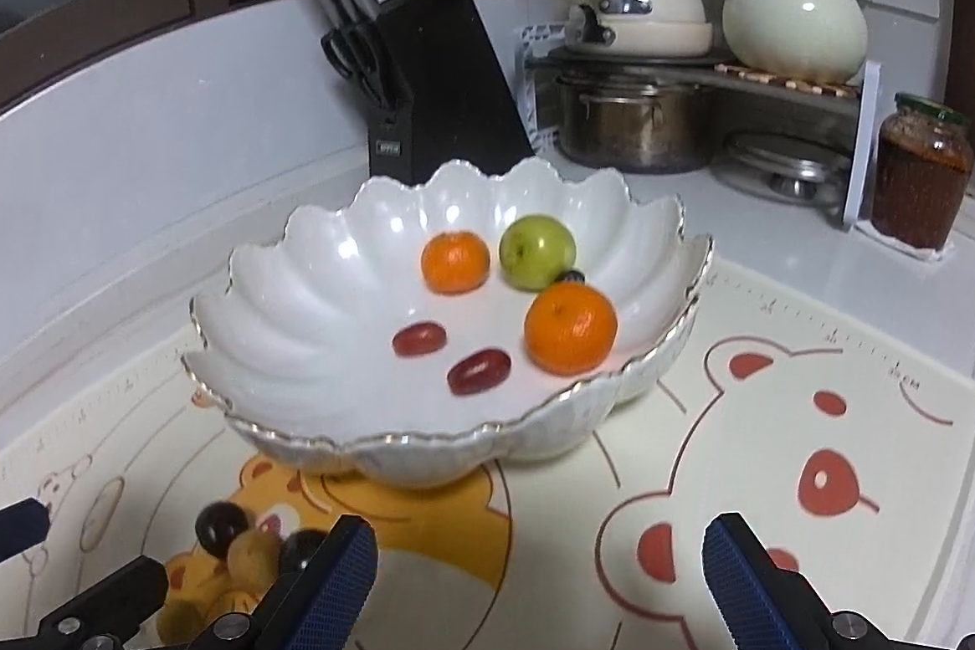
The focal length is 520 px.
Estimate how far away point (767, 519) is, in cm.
20.3
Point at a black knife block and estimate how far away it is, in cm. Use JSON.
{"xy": [454, 104], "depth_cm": 43.4}
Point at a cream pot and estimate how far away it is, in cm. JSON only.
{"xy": [793, 18], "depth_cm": 35.5}
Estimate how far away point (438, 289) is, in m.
0.332
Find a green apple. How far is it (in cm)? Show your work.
Position in the image: (538, 248)
Edge pixels: (506, 274), (565, 226)
Apparent span = √((565 − 506)² + (274 − 226)²) = 76 px
Physical span ≈ 4.8 cm
Depth = focal length × physical span ÷ apparent span = 520 × 4.8 ÷ 76 = 32.8 cm
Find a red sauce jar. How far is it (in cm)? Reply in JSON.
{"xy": [924, 161], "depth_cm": 33.7}
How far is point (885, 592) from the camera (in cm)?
16.6
